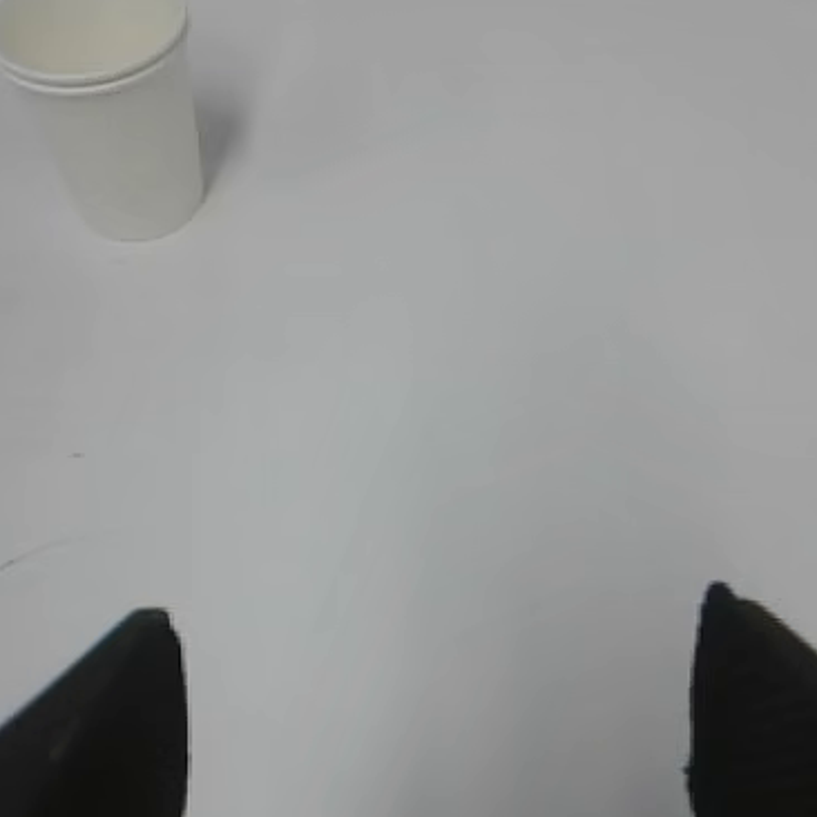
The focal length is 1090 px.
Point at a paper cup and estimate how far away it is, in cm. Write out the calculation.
Location: (88, 36)
Edges: (44, 134), (183, 58)
Size in the image = √((183 - 44)² + (134 - 58)²) = 158 px
Physical size ≈ 5.9 cm
Depth = focal length × physical size / size in the image = 1090 × 5.9 / 158 = 40.7 cm
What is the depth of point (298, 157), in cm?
49.0
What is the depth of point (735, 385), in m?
0.41
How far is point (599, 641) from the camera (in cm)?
35.4
